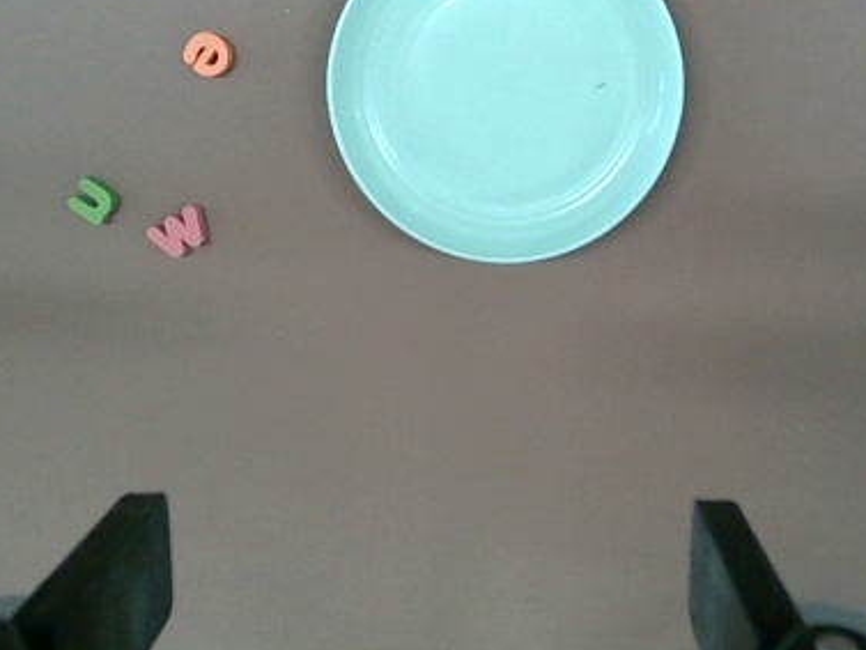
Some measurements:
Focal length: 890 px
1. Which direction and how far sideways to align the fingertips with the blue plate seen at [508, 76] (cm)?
2.1 centimetres right, roughly.
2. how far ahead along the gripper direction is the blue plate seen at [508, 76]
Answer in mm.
Around 362 millimetres to go.
